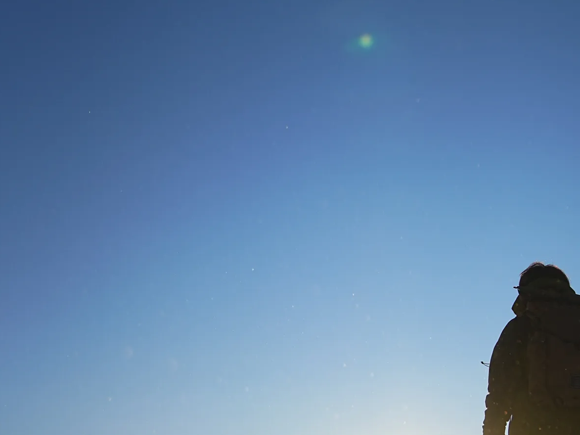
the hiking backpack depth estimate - 4.25 metres.
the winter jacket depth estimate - 4.21 metres.
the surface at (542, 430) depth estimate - 4.20 metres.
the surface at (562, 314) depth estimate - 4.35 metres.
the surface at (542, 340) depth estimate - 4.29 metres.
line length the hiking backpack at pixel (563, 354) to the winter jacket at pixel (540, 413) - 0.30 metres.
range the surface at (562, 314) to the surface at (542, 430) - 0.57 metres.
